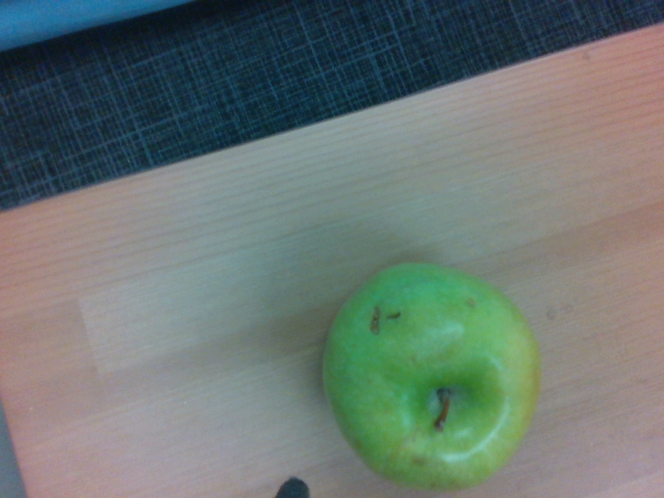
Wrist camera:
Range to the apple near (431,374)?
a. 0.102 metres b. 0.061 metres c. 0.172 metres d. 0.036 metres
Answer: c
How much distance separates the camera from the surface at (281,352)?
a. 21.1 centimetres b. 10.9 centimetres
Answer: a
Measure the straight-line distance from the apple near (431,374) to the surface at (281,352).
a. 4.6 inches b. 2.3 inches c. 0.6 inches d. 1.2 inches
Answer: b
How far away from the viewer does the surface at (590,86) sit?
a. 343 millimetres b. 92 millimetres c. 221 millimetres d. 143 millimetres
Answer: c
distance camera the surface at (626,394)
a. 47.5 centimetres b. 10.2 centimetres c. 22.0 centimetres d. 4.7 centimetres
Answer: c
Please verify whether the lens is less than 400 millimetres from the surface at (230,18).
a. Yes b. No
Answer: b
